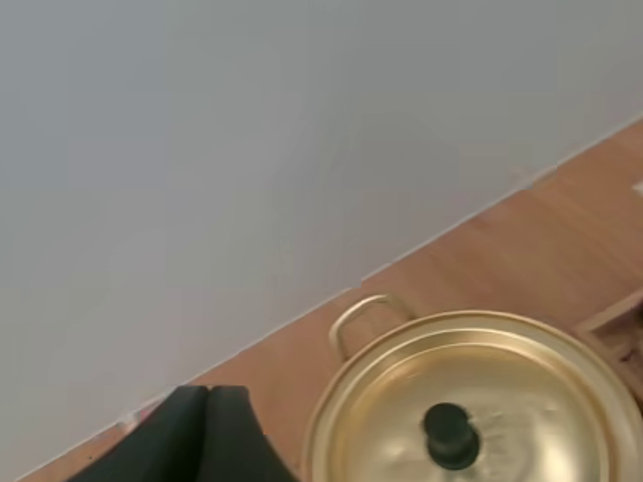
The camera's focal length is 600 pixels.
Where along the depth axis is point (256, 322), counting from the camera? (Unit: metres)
0.494 m.
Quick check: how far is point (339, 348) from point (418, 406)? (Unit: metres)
0.144 m.
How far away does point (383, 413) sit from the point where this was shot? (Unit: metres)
0.341 m.
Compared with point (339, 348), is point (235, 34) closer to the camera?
Yes.
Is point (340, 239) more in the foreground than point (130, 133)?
No.
